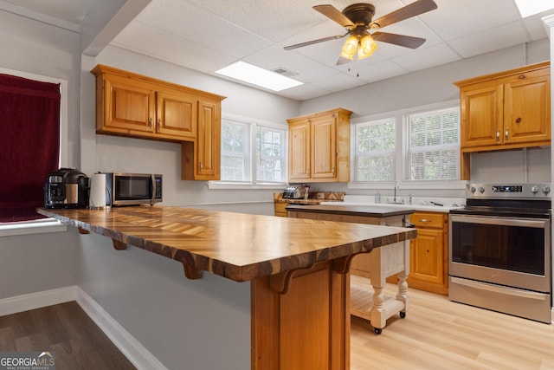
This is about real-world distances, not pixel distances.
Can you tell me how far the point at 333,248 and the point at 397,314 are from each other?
7.37 ft

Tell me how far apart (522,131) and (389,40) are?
5.35 ft

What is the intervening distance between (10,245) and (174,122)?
1.89 meters

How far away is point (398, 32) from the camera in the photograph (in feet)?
10.4

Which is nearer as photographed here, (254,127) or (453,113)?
(453,113)

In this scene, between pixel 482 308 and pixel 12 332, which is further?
pixel 482 308

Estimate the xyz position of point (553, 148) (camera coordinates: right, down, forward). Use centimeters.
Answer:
(233, -31, 266)

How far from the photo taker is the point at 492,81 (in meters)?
3.22

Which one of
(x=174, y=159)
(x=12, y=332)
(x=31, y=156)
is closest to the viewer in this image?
(x=12, y=332)

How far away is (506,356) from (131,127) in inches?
145

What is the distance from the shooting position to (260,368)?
1.13 metres

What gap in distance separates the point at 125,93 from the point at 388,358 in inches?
129

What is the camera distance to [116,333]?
2.26m

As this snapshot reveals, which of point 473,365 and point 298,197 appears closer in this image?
point 473,365

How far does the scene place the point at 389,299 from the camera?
2793 mm

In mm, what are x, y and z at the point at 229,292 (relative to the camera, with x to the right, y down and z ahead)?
(-186, 423, 1247)

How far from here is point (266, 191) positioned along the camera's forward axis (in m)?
5.14

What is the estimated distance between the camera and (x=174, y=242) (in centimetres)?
104

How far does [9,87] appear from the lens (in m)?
2.79

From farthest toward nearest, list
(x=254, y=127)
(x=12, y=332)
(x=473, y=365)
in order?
(x=254, y=127) > (x=12, y=332) > (x=473, y=365)

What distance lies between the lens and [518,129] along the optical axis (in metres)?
3.07

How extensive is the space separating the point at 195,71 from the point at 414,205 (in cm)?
323

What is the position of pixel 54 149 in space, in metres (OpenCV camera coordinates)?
(-2.14, -0.34, 3.05)
